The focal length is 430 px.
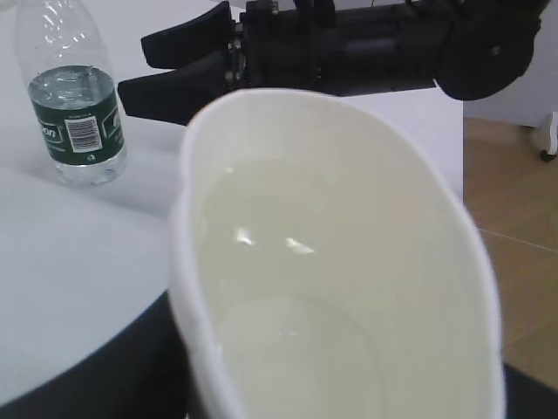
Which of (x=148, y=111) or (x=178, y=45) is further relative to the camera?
(x=178, y=45)

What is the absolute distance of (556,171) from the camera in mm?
1797

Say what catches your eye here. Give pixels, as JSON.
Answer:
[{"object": "paper cup", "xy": [349, 263]}]

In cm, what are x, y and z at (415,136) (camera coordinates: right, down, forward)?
(15.5, -6.7, 48.9)

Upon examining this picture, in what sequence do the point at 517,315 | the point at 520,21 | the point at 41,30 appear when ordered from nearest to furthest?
the point at 520,21, the point at 41,30, the point at 517,315

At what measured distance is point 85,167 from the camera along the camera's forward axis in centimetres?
34.3

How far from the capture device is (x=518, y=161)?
181.0 centimetres

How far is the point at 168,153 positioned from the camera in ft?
1.37

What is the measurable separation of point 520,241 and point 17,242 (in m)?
1.56

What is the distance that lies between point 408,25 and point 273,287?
192 millimetres

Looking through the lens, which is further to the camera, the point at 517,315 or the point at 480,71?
the point at 517,315

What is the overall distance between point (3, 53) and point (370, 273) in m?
0.54

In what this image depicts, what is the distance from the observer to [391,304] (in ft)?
0.33

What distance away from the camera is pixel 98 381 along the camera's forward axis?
71 mm

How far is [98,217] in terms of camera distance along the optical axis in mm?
352

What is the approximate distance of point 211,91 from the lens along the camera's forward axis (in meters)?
0.26

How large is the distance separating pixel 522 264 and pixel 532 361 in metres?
0.35

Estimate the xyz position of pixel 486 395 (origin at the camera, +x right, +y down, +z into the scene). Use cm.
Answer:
(3.1, 3.0, 6.5)
